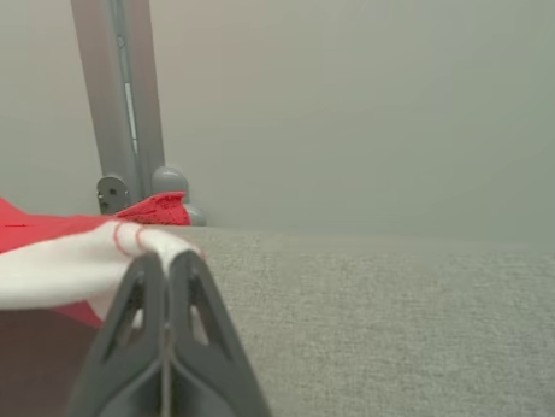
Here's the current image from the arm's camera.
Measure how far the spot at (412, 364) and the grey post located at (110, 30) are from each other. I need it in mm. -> Close to 381 millimeters.
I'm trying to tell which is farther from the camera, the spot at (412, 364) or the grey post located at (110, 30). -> The grey post located at (110, 30), by depth.
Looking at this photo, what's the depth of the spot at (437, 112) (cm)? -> About 52 centimeters.
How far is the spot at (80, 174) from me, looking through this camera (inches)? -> Somewhere near 23 inches.
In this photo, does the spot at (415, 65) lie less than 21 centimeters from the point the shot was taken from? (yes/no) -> no
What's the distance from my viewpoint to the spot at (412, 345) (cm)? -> 22 centimeters.
